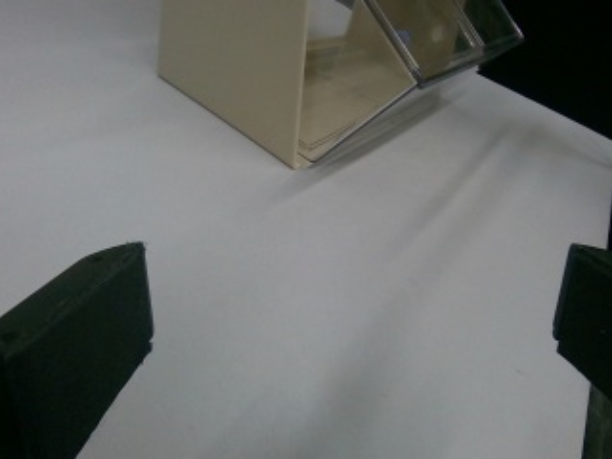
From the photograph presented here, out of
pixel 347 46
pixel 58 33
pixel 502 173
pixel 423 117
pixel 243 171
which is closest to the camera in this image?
pixel 243 171

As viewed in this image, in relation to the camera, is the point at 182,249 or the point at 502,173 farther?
the point at 502,173

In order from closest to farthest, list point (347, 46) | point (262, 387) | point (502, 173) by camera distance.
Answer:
point (262, 387) → point (502, 173) → point (347, 46)

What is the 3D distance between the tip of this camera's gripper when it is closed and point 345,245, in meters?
0.11

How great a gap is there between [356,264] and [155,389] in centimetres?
11.2

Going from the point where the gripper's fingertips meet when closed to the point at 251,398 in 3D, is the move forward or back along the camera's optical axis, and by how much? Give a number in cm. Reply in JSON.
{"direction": "forward", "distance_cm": 3.6}

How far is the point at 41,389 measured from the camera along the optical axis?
0.202 feet

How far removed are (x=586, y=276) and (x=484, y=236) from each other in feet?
0.67

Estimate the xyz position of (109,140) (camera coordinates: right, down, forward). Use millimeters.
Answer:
(-108, -49, 230)

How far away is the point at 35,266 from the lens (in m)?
0.16

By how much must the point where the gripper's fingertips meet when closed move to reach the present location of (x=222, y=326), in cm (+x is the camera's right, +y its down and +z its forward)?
(-4.6, 3.1, 5.4)

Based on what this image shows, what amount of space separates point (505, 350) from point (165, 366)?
15.7 centimetres

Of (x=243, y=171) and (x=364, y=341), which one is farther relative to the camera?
(x=243, y=171)

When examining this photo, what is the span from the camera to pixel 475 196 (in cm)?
30.2

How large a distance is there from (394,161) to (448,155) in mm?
63

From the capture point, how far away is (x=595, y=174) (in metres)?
0.40

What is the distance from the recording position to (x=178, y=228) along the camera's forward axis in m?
0.20

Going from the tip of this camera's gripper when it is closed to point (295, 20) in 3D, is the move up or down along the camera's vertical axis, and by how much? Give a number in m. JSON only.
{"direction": "up", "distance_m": 0.117}

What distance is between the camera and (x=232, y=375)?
154 mm

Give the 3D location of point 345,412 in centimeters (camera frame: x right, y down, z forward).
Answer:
(1.5, 6.9, 15.5)

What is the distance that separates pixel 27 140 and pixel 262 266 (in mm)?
137

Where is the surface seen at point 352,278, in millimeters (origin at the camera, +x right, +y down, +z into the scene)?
(23, 24, 207)

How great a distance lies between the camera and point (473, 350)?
0.637ft

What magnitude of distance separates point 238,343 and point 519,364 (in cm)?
13.5

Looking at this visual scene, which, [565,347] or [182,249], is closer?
[565,347]

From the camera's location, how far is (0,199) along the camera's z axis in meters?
0.18

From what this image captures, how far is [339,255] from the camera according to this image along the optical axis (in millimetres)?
216
